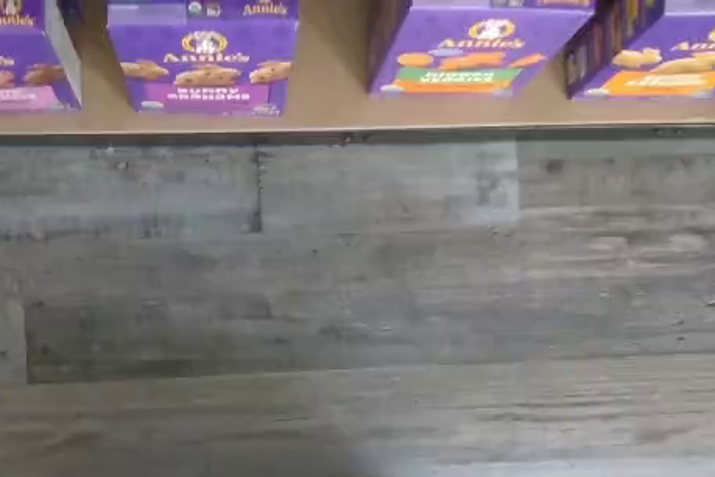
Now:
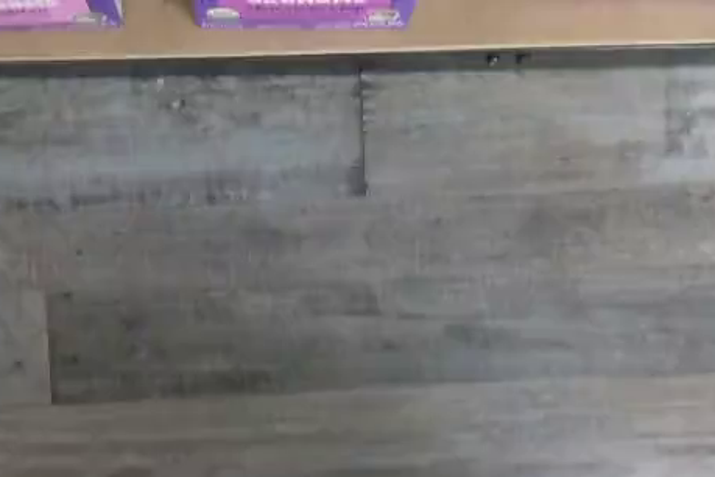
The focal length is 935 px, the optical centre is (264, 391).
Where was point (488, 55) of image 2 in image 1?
[344, 134]
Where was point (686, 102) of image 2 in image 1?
[492, 167]
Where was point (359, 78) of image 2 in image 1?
[255, 149]
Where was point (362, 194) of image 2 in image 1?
[258, 231]
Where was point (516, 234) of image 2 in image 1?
[370, 261]
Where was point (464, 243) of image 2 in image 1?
[333, 267]
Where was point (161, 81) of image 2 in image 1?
[111, 150]
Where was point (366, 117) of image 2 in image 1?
[262, 177]
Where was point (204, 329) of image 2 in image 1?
[142, 329]
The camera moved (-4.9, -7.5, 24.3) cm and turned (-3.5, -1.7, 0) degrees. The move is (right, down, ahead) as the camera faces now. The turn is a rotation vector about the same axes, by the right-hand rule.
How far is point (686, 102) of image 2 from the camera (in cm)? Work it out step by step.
Same point in image 1: (492, 167)
Lens distortion: small
Corrected for the turn = (492, 167) rotated by (3.5, 1.7, 0) degrees = (526, 104)
Shift in x = 526 − 686 = -160 px
Pixels from centre = 526 − 264 = 262 px
Depth = (focal length × move right − pixels from centre × move ahead) / shift = (935 × (-4.9) − 262 × 24.3) / (-160) = (-4581.5 − 6366.6) / (-160) = -10948.1 / (-160) = 68.4 cm
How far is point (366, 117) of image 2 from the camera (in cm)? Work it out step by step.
Same point in image 1: (262, 177)
Lens distortion: small
Corrected for the turn = (262, 177) rotated by (3.5, 1.7, 0) degrees = (290, 116)
Shift in x = 290 − 366 = -76 px
Pixels from centre = 290 − 264 = 26 px
Depth = (focal length × move right − pixels from centre × move ahead) / shift = (935 × (-4.9) − 26 × 24.3) / (-76) = (-4581.5 − 631.8) / (-76) = -5213.3 / (-76) = 68.6 cm
